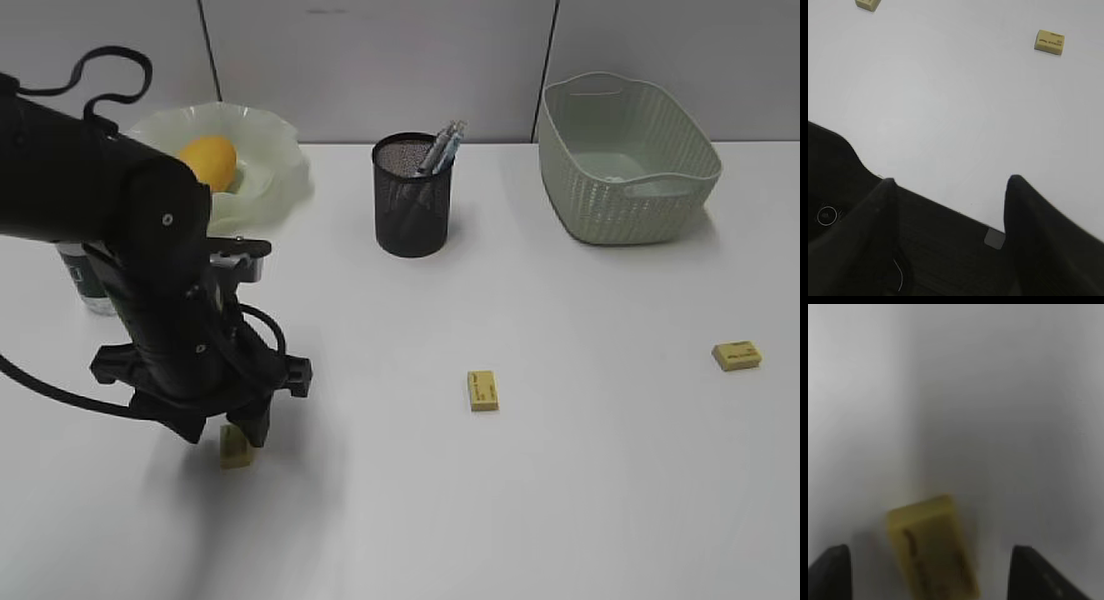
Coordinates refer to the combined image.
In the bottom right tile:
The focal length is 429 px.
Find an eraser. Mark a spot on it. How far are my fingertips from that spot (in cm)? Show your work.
Where the fingertips would meet: at (929, 589), depth ≈ 12.0 cm
Eraser: at (932, 553), depth ≈ 12.8 cm
Forward = object depth − fingertip depth = 12.8 − 12.0 = 0.8 cm
Right of the fingertips ≈ 0.1 cm
Down from the fingertips ≈ -0.8 cm
Distance = √(forward² + right² + down²) = √(0.8² + 0.1² + (-0.8)²) = 1.1 cm
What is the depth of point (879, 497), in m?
0.133
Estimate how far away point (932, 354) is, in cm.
12.1
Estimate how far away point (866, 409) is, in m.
0.125
